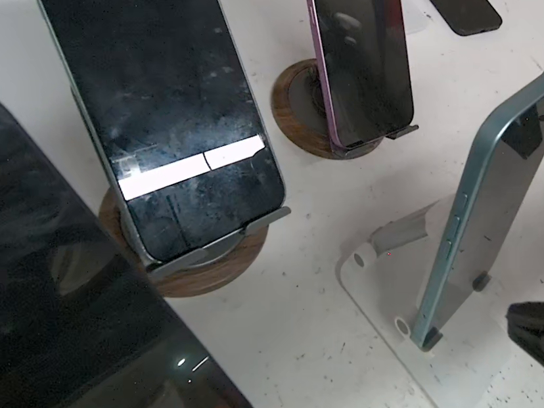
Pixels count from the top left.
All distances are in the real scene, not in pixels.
The segment joining the point at 102,288 and the point at 254,343 has a length of 13.3 cm.
In the real scene, the point at 234,271 and the point at 463,387 are separated by 14.9 cm, point to point.
When the point at 254,343 and the point at 431,105 are compared by distance to the camera, the closer is the point at 254,343.
The estimated depth of the point at 463,387 from the camera is 25.5 cm.
Measured from the camera, the point at 234,271 is 27.9 cm away.
The z-distance from the camera to the point at 259,263 is 28.8 cm.
Between the point at 102,288 and the point at 252,346, the one lying at greater depth is the point at 252,346.
The distance separating the point at 259,263 and the point at 252,346 is roughly 4.5 cm.
